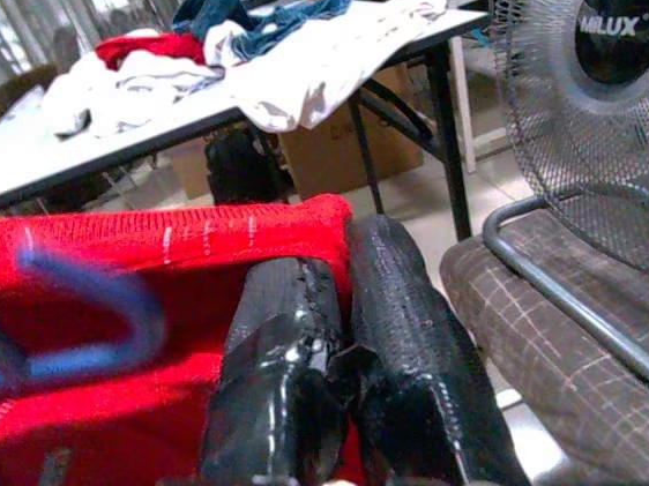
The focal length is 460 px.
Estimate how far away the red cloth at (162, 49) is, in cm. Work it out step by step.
Real size ≈ 18.7 cm
Edge pixels: (97, 54), (202, 47)
Size in the image = √((202 - 97)² + (54 - 47)²) = 105 px
Depth = focal length × real size / size in the image = 460 × 18.7 / 105 = 81.9 cm
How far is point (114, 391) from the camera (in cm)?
9.1
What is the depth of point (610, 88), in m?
0.430
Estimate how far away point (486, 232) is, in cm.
68.0
